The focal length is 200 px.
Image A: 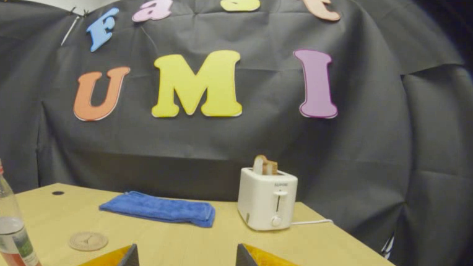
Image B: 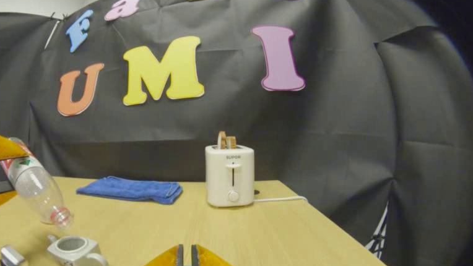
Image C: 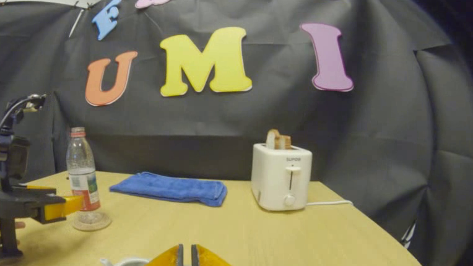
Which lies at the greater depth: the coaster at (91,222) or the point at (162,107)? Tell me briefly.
The point at (162,107) is the more distant one.
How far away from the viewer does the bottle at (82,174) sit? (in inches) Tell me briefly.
I'd say 10.8 inches.
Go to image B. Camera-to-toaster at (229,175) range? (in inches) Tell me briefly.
Around 18.8 inches.
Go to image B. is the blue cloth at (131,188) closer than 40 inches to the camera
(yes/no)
yes
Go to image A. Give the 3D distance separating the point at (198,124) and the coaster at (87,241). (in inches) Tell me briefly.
Roughly 22.6 inches.
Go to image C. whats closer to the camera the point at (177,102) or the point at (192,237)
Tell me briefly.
That's the point at (192,237).
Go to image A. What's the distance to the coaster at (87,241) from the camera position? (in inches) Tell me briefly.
10.5 inches from the camera.
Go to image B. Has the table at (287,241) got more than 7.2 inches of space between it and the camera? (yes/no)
yes
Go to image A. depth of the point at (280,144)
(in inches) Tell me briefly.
It's about 27.8 inches away.
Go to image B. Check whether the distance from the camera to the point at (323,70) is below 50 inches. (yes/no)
yes
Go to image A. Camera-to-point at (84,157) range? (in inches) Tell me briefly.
27.7 inches or so.
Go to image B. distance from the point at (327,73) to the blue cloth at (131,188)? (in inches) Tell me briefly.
Just about 32.5 inches.
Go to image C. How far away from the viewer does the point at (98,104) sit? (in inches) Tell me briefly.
Approximately 30.9 inches.
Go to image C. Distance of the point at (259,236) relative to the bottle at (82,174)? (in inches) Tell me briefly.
Around 14.5 inches.
